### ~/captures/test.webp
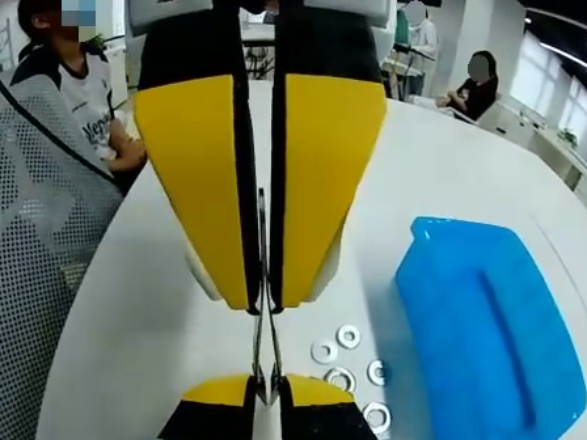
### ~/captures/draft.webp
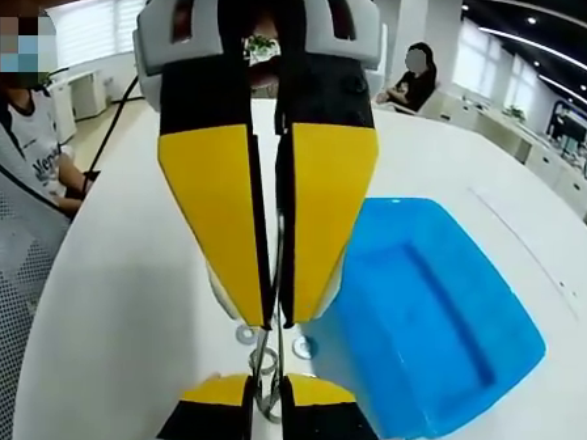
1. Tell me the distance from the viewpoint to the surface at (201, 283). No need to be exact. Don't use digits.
One hundred ninety millimetres
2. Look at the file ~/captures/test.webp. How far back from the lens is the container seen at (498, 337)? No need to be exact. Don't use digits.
One hundred sixty-two millimetres
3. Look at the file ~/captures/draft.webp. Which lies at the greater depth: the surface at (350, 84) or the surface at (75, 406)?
The surface at (75, 406)
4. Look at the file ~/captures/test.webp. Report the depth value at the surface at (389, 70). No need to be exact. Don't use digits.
One thousand eight hundred sixty-three millimetres
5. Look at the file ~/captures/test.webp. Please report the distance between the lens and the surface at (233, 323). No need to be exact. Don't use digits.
One hundred fifty-four millimetres
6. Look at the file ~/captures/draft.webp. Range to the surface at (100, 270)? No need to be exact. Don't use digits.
One hundred eighty-three millimetres
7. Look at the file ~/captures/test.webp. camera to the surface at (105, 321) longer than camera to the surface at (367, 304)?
No
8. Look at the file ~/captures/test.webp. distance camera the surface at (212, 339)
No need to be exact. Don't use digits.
One hundred forty-four millimetres
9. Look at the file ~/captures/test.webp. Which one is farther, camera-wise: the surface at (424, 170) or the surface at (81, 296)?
The surface at (424, 170)
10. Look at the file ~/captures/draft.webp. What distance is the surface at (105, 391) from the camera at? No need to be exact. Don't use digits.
One hundred ten millimetres
